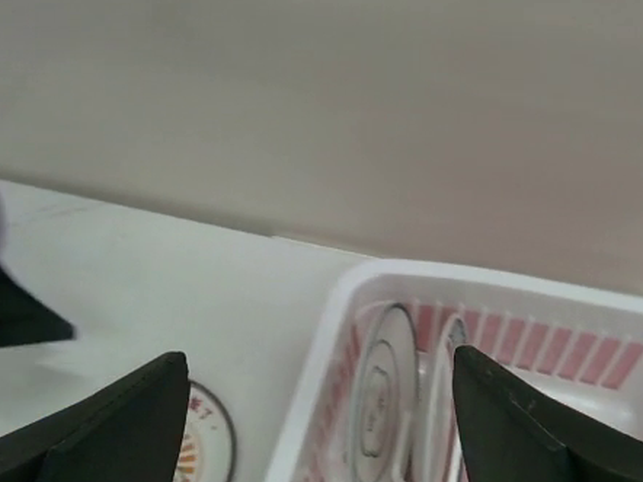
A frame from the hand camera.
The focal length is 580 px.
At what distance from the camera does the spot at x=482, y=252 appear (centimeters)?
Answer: Roughly 62.9 centimeters.
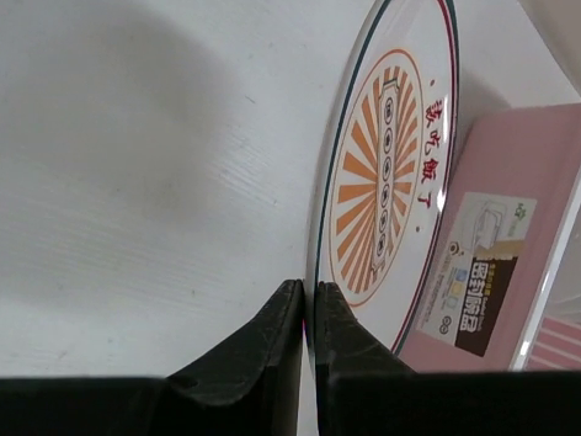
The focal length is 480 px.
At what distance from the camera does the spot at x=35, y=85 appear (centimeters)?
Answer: Roughly 28.0 centimeters.
